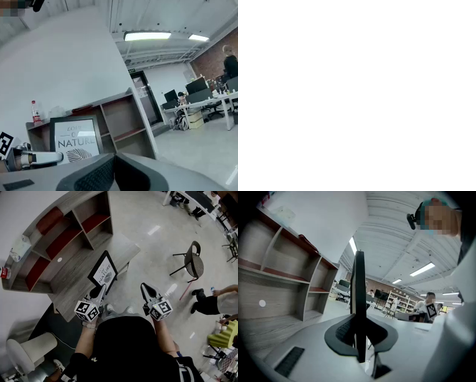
Input: How far away does the shelf at (124, 115) sit from the point where this was shot, in cm?
Output: 76.8 cm
Input: From the camera's point of view, is the spot at (74, 121) or the spot at (92, 58) farther away?
Output: the spot at (92, 58)
Input: Say the depth of the spot at (152, 48). Use cm.
Output: 305.6 cm
Input: What is the depth value of the spot at (81, 95), in cm?
Output: 76.5 cm
Input: Is the spot at (99, 40) less than 50 cm from the camera?
Output: no
